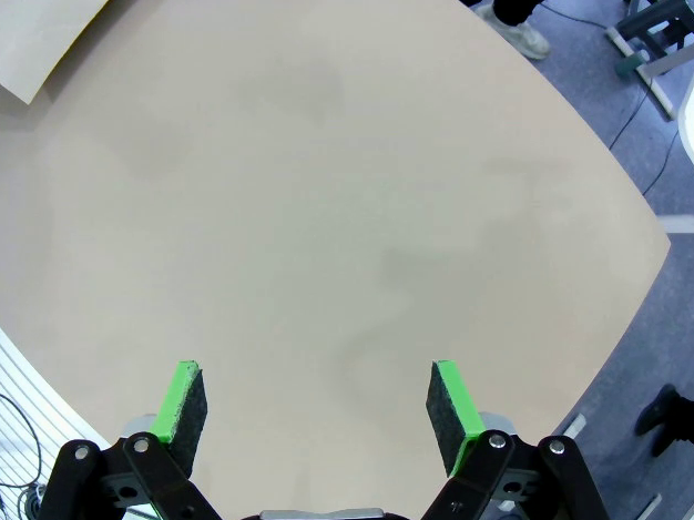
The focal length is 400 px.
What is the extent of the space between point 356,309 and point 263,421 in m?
0.142

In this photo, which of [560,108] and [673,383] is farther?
[673,383]

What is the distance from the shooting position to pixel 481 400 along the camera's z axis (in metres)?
0.376

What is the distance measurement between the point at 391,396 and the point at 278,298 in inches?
5.60

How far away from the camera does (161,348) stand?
0.347m

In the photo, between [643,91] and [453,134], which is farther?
[643,91]

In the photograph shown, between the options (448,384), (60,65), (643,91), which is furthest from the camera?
(643,91)

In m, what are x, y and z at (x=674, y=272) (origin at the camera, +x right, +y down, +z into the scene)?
(1.478, 0.044, 1.378)

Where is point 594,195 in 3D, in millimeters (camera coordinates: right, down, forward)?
(271, -72, 378)

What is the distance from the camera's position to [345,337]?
36.1 centimetres

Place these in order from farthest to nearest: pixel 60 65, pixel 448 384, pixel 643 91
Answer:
pixel 643 91 → pixel 60 65 → pixel 448 384

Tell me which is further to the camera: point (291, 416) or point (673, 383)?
point (673, 383)

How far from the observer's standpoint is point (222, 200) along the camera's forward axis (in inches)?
13.58

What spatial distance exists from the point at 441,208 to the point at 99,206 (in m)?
0.328

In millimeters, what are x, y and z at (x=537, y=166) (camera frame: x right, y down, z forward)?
(193, -96, 370)

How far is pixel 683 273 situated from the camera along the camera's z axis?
54.49 inches

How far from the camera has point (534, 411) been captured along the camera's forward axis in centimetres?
38.3

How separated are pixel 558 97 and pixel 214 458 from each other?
52.4 cm

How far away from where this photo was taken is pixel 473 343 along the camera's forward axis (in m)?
0.372

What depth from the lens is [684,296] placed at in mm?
1389

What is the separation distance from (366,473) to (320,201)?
27.4 cm

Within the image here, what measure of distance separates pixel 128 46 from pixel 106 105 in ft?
0.219

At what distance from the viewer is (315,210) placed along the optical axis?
35.3cm
